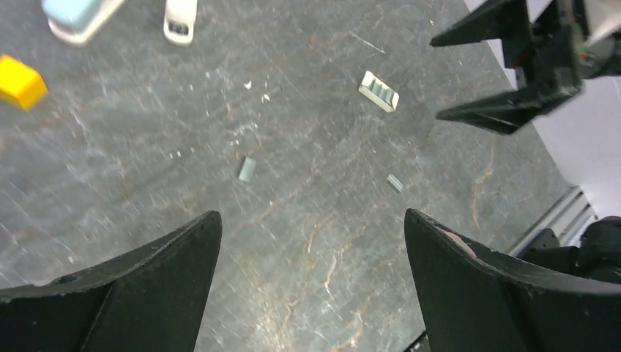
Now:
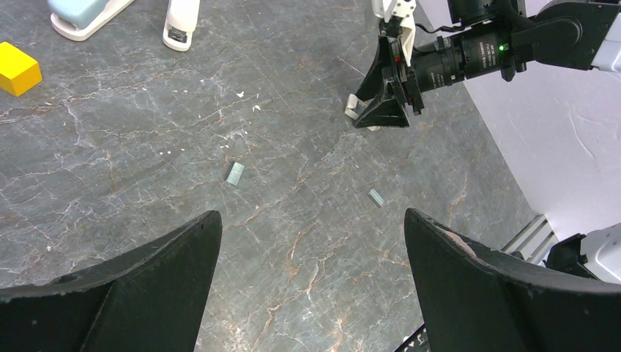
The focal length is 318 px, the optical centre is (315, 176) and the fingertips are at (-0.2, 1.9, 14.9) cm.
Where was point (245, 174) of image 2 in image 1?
[257, 170]
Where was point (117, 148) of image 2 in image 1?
[127, 154]
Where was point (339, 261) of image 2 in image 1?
[357, 252]
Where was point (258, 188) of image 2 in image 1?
[272, 183]
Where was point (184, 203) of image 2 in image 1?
[197, 205]
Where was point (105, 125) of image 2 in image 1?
[114, 132]
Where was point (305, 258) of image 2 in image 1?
[322, 251]
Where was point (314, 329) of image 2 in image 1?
[333, 321]
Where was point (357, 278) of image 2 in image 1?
[376, 267]
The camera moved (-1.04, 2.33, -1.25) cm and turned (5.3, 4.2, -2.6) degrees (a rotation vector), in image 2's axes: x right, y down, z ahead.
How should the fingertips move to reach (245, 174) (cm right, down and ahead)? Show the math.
Same point in image 1: (257, 170)
Lens distortion: small
With the camera's turn undone = (257, 170) rotated by (-5.3, -4.2, 2.6) degrees = (232, 196)
Shift in y = 196 - 174 = 22 px
Pixels from centre = 196 - 176 = 20 px
Depth = (focal length * move down - pixels from centre * move ahead) / shift = (318 * 2.33 - 20 * (-1.25)) / 22 = (740.94 - (-25)) / 22 = 765.94 / 22 = 34.8 cm
Right of the camera = (x - centre x) * depth / focal length = (245 - 315) * 34.8 / 318 = -7.7 cm
Down from the camera = (y - centre y) * depth / focal length = (174 - 176) * 34.8 / 318 = -0.2 cm
From the fingertips = (right, down, depth) - fingertips = (-7.7, -0.2, 34.8) - (-0.2, 1.9, 14.9) = (-7.5, -2.1, 19.9) cm
Between the fingers? no
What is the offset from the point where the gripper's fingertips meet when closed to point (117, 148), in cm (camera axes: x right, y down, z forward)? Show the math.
Same point in image 1: (127, 154)
Lens distortion: small
With the camera's turn undone = (127, 154) rotated by (-5.3, -4.2, 2.6) degrees = (95, 174)
Shift in y = 174 - 148 = 26 px
Pixels from centre = 174 - 176 = -2 px
Depth = (focal length * move down - pixels from centre * move ahead) / shift = (318 * 2.33 - (-2) * (-1.25)) / 26 = (740.94 - 2.5) / 26 = 738.44 / 26 = 28.4 cm
Right of the camera ~ -17.9 cm
Down from the camera ~ -2.6 cm
From the fingertips = (right, down, depth) - fingertips = (-17.9, -2.6, 28.4) - (-0.2, 1.9, 14.9) = (-17.7, -4.5, 13.5) cm
Between the fingers? no
